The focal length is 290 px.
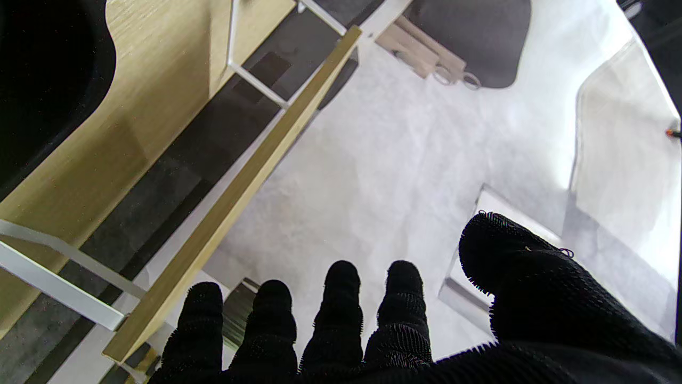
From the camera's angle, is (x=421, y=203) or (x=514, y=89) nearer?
(x=421, y=203)

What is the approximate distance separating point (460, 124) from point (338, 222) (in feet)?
1.23

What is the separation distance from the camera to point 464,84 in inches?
27.39

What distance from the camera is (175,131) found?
0.48 metres

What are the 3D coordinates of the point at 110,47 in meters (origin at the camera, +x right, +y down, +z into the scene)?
(-0.133, -0.088, 0.174)

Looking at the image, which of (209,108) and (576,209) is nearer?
(209,108)

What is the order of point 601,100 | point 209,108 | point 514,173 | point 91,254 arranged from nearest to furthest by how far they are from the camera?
point 91,254 → point 209,108 → point 514,173 → point 601,100

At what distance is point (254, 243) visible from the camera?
0.49 metres

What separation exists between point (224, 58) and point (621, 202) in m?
0.97

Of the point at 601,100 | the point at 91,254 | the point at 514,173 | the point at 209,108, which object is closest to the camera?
the point at 91,254

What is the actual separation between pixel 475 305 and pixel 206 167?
577 millimetres

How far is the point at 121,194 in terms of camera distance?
1.434 ft

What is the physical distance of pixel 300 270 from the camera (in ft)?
1.65

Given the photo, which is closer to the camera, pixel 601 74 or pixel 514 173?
pixel 514 173

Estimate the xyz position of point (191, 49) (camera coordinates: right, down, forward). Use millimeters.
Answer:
(-178, -185, 369)

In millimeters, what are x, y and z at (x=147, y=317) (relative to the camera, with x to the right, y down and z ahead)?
(-131, 88, 206)

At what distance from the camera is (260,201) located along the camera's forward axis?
20.27 inches

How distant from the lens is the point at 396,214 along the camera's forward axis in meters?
0.57

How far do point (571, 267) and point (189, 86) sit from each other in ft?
1.58

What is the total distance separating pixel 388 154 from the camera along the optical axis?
1.954ft

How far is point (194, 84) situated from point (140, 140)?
115 mm

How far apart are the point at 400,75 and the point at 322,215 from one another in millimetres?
370

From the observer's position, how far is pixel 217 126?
0.52m
